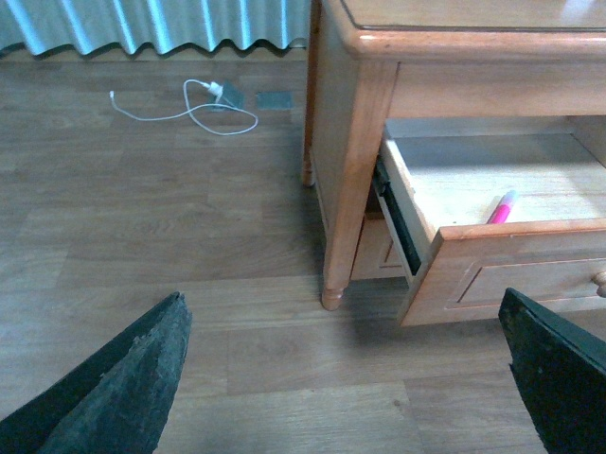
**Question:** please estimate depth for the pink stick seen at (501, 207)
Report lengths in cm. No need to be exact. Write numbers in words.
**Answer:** forty-six centimetres

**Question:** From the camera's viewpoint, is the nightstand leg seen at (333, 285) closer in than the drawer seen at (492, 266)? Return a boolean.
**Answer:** false

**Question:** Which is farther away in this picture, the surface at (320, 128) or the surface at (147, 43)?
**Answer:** the surface at (147, 43)

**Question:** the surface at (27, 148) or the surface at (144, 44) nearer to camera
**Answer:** the surface at (27, 148)

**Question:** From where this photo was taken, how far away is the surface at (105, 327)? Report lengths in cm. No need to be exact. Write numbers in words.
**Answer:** sixty-eight centimetres

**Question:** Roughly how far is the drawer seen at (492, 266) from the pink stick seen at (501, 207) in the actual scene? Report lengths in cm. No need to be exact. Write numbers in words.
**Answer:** seventeen centimetres

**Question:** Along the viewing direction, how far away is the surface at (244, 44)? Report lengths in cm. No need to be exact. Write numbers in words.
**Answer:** one hundred thirty-nine centimetres

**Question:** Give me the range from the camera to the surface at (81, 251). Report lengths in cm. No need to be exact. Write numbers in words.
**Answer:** seventy-nine centimetres

